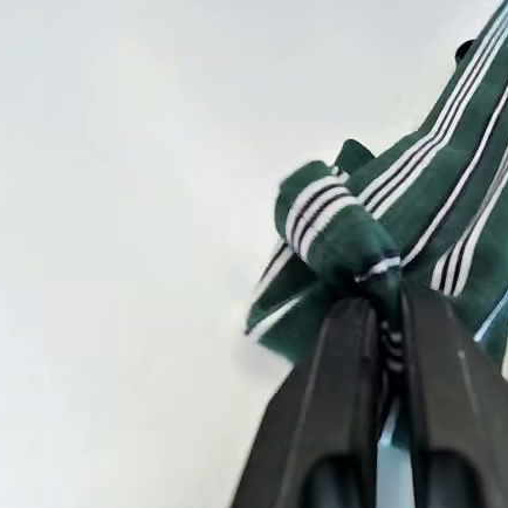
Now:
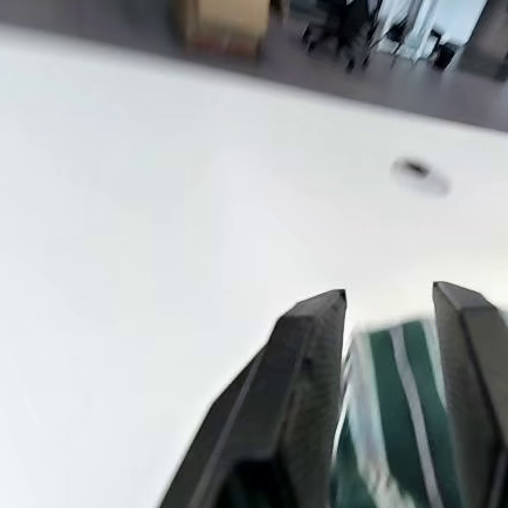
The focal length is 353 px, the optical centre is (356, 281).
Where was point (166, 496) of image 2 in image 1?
on the gripper
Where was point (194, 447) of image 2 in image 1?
on the gripper
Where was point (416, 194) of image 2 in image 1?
out of view
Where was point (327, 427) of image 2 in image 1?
on the gripper
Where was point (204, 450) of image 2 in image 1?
on the gripper
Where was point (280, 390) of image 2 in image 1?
on the gripper
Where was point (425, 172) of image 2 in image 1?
out of view
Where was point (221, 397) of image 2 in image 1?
on the gripper
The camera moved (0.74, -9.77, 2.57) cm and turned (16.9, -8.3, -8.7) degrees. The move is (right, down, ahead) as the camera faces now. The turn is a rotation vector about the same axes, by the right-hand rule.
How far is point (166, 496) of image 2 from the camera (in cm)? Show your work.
In image 1: it moves with the camera, so can't triangulate
Estimated depth ≈ 5.7 cm
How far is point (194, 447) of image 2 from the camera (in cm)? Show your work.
In image 1: it moves with the camera, so can't triangulate
Estimated depth ≈ 6.0 cm
